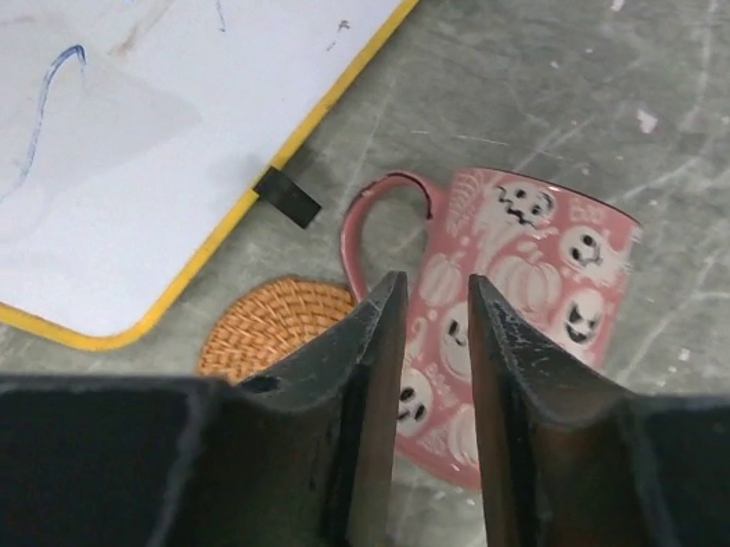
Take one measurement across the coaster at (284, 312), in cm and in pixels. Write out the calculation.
True span ≈ 7.1 cm
Edge pixels: (197, 369), (330, 283)
Apparent span = √((330 - 197)² + (369 - 283)²) = 158 px
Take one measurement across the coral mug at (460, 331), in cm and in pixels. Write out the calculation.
True span ≈ 11.4 cm
Edge pixels: (419, 464), (510, 173)
Apparent span = √((510 - 419)² + (464 - 173)²) = 305 px
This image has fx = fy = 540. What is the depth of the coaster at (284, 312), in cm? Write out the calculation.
Distance = focal length · true span / apparent span = 540 · 7.1 / 158 = 24.3 cm
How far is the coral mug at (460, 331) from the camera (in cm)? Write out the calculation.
Distance = focal length · true span / apparent span = 540 · 11.4 / 305 = 20.2 cm
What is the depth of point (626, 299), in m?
0.302
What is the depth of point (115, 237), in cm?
20.4
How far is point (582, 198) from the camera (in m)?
0.203
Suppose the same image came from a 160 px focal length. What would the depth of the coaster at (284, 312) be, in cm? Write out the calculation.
Distance = focal length · true span / apparent span = 160 · 7.1 / 158 = 7.2 cm
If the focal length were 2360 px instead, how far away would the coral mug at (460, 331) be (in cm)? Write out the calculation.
Distance = focal length · true span / apparent span = 2360 · 11.4 / 305 = 88.2 cm
